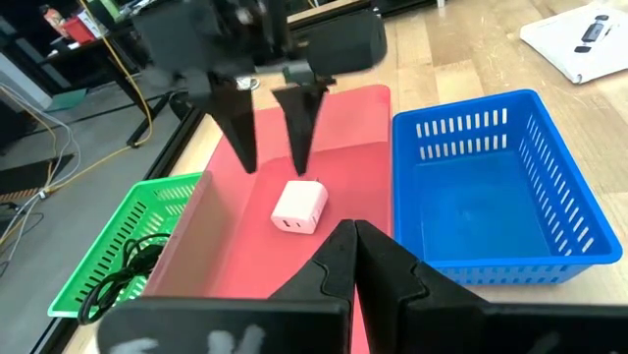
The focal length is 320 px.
closest between the blue basket and the red bin	The blue basket.
the white plug-in charger span across	0.04 meters.
the white plug-in charger camera distance	0.29 meters.
